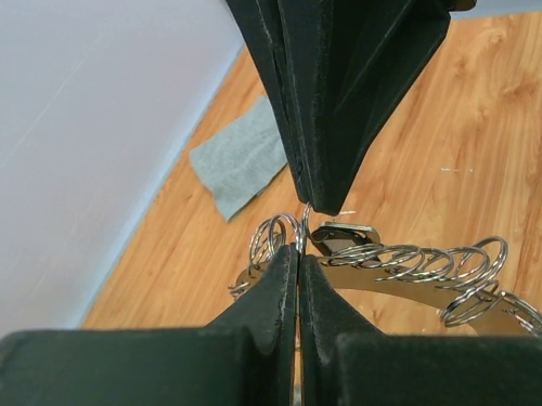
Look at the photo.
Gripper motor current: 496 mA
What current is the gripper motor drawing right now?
496 mA
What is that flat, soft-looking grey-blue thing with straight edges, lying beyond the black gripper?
A grey cloth
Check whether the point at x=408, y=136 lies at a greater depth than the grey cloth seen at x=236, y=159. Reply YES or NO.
NO
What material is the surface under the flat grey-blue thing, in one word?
Wood
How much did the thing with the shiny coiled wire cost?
I can't tell its price from a photo.
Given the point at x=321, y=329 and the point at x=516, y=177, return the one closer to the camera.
That's the point at x=321, y=329.
